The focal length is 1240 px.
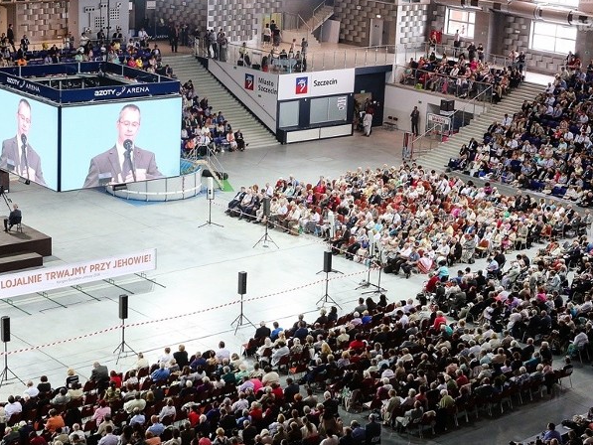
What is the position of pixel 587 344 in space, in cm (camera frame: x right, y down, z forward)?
(679, 284, 2902)

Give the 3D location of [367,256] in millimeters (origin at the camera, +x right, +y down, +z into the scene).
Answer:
(2049, 996, 36090)

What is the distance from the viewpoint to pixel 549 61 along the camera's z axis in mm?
54732

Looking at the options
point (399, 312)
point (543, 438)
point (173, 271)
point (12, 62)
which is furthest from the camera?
point (12, 62)

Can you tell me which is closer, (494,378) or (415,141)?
(494,378)

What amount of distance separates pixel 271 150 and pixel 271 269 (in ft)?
53.6

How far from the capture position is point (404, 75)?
5550cm

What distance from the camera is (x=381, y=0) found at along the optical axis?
57.2m

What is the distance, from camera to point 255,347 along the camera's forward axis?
28.1 metres

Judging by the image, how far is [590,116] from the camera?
46757 millimetres

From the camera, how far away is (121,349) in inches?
1129

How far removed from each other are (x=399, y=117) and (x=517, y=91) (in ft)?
20.0

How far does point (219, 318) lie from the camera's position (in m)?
31.1

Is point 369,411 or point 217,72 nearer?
point 369,411

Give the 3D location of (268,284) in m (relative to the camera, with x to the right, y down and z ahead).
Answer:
(-0.76, 1.69, 33.82)

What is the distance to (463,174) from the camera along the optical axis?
4638cm

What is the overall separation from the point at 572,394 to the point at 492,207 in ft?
41.4

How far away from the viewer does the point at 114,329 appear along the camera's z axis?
30.0 m

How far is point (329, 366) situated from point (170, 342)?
4742 mm

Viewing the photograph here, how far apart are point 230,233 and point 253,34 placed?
21.6 m

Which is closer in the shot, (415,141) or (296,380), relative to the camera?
(296,380)

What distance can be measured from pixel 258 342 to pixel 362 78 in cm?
2842

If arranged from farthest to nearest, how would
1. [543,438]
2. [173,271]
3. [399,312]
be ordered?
[173,271] > [399,312] > [543,438]
